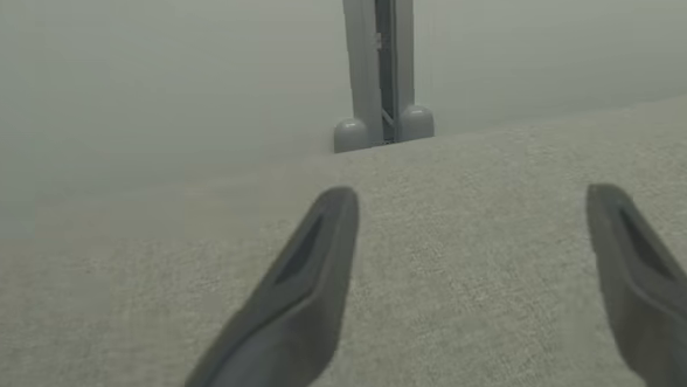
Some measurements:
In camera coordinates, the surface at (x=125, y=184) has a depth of 0.642 m.
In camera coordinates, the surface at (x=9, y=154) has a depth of 0.608 m.
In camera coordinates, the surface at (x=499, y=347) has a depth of 0.204 m.
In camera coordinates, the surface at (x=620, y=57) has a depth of 0.647 m.
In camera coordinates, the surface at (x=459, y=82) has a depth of 0.645 m.
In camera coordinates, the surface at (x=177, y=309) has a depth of 0.249 m.
